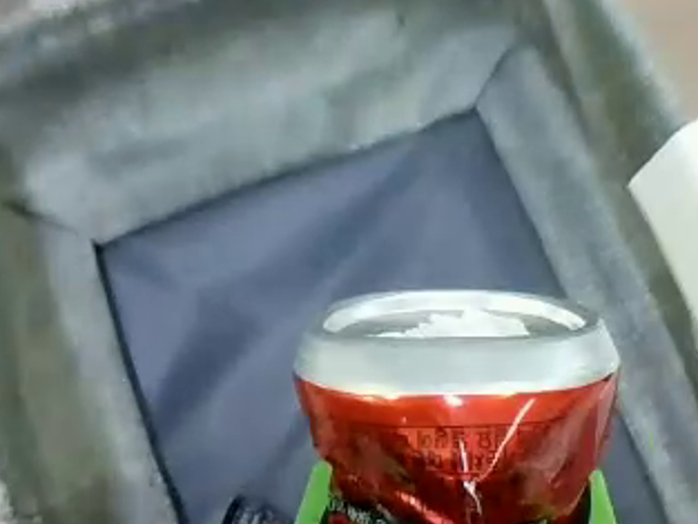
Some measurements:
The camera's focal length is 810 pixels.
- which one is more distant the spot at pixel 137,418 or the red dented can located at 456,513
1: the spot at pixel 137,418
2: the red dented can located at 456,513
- 1
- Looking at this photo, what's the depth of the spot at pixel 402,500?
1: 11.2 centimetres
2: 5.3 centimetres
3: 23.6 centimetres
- 1
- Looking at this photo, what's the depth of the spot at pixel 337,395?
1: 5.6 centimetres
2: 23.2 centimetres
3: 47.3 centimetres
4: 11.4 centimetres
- 4
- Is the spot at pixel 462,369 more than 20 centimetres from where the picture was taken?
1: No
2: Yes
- 1
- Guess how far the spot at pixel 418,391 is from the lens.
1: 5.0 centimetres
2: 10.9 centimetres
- 2
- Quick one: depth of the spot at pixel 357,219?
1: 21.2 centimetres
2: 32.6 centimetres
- 2
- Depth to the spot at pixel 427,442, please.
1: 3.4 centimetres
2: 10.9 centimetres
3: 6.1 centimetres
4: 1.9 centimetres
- 2
